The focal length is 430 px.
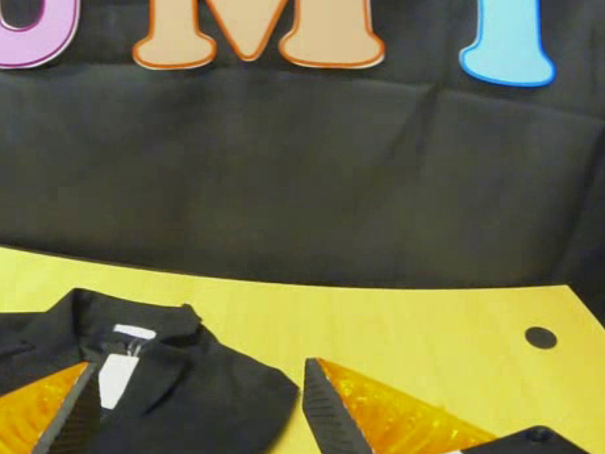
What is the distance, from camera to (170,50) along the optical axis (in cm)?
54.7

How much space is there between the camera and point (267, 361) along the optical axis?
0.487 metres

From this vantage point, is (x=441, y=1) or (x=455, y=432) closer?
(x=455, y=432)

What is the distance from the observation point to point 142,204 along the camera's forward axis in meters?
0.655

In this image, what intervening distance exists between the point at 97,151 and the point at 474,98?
23.09 inches

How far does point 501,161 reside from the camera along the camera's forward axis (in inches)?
25.07

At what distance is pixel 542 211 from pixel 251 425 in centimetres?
60.4

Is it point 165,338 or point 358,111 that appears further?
point 358,111

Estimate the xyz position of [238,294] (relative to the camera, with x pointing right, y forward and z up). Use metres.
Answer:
(-0.090, 0.618, -0.110)

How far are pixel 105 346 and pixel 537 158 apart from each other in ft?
2.320

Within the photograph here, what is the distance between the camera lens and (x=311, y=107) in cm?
59.6

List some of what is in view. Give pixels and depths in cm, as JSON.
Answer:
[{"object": "table", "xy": [416, 334], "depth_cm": 56.1}, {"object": "garment", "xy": [179, 420], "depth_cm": 37.0}]

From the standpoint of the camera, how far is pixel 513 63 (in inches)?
22.45

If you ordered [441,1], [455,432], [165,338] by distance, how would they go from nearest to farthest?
1. [455,432]
2. [165,338]
3. [441,1]

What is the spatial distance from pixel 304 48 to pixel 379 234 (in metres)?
0.337

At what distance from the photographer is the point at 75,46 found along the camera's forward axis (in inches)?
21.09

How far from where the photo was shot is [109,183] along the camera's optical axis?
2.090 ft

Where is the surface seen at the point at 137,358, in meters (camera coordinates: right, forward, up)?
(-0.179, 0.445, -0.171)
